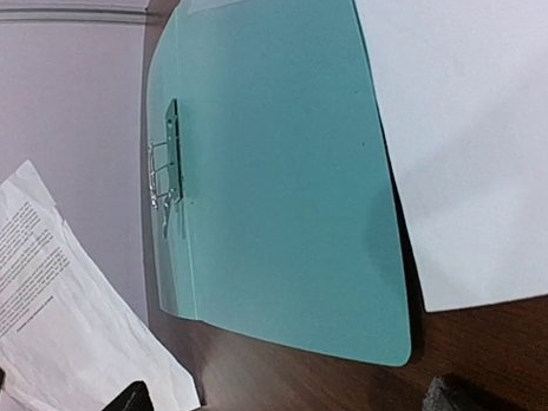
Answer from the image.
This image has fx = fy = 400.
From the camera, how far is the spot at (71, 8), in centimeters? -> About 62.2 cm.
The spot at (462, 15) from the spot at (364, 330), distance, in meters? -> Around 0.093 m.
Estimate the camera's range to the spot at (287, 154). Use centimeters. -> Estimated at 16.5 cm.
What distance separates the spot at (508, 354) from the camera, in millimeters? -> Close to 75 mm.
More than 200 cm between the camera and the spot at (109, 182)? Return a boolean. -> false
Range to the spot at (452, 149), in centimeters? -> Around 8.9 cm.
